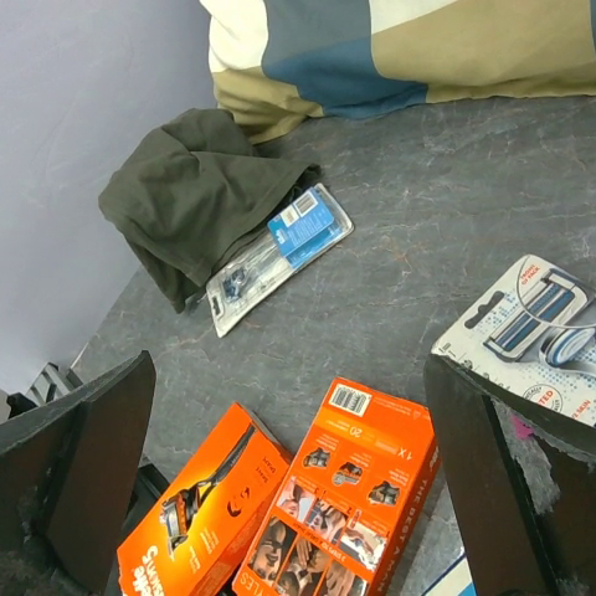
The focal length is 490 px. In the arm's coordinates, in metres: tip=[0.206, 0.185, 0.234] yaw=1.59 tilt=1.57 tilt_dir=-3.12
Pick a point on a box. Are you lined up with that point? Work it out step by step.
Box: at (342, 515)
Spot straight below the gripper: (509, 529)
Error right in the picture ≈ -0.100 m
Error up in the picture ≈ 0.020 m
Picture right, in the arm's axes = (cos(yaw), sin(yaw)) = (cos(1.59), sin(1.59)) = (-0.019, 1.000)
Picture up, in the arm's axes = (-sin(yaw), cos(yaw)) = (-1.000, -0.019)
Move = error right × picture right + error up × picture up = -0.100 × (-0.019, 1.000) + 0.020 × (-1.000, -0.019) = (-0.018, -0.100) m
New position = tip + move = (0.206, 0.185) + (-0.018, -0.100) = (0.188, 0.085) m
Length of the move = √((-0.018)² + (-0.100)²) = 0.102 m
Lined up (within 0.02 m)? 0.102 ≥ 0.02, so no
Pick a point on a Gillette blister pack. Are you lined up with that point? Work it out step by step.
Gillette blister pack: at (314, 222)
Spot straight below the gripper: (509, 529)
Error right in the picture ≈ -0.109 m
Error up in the picture ≈ 0.327 m
Picture right, in the arm's axes = (cos(yaw), sin(yaw)) = (cos(1.59), sin(1.59)) = (-0.019, 1.000)
Picture up, in the arm's axes = (-sin(yaw), cos(yaw)) = (-1.000, -0.019)
Move = error right × picture right + error up × picture up = -0.109 × (-0.019, 1.000) + 0.327 × (-1.000, -0.019) = (-0.325, -0.115) m
New position = tip + move = (0.206, 0.185) + (-0.325, -0.115) = (-0.119, 0.070) m
Length of the move = √((-0.325)² + (-0.115)²) = 0.345 m
Lined up (within 0.02 m)? 0.345 ≥ 0.02, so no
